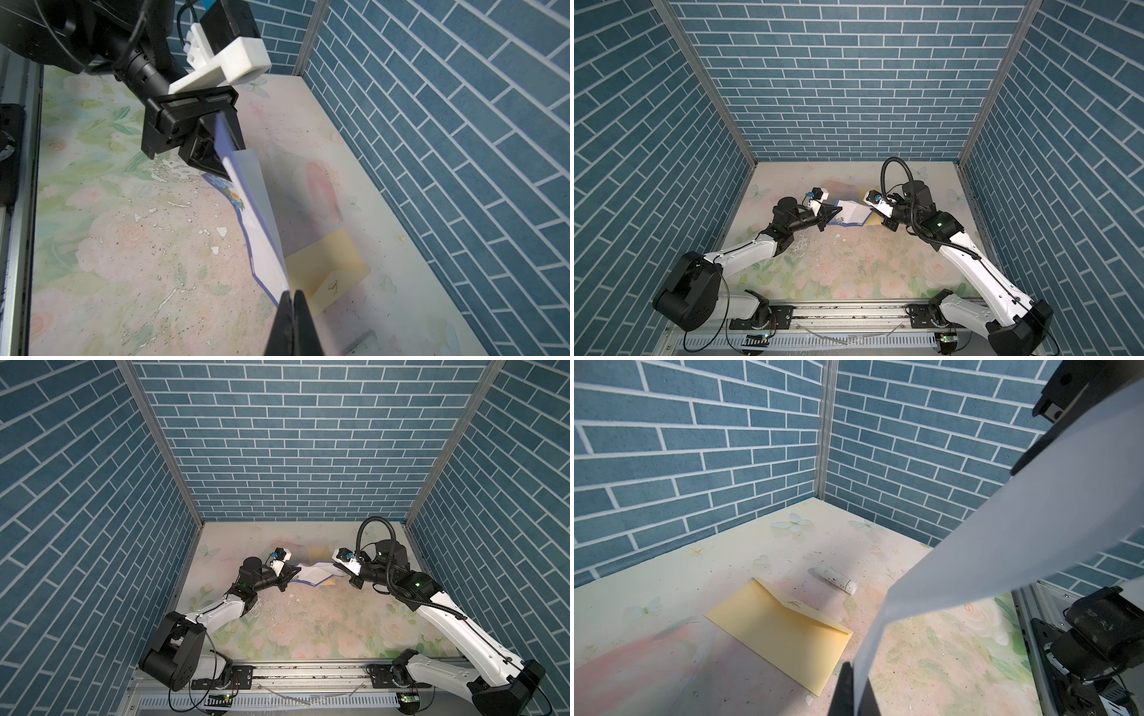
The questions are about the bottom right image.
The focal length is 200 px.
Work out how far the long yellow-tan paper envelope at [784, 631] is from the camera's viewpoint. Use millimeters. 328
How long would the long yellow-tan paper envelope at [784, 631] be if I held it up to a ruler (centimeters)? 21.9
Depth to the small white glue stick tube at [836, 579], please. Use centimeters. 42.0
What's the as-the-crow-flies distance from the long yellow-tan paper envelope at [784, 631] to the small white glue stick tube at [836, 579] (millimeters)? 139
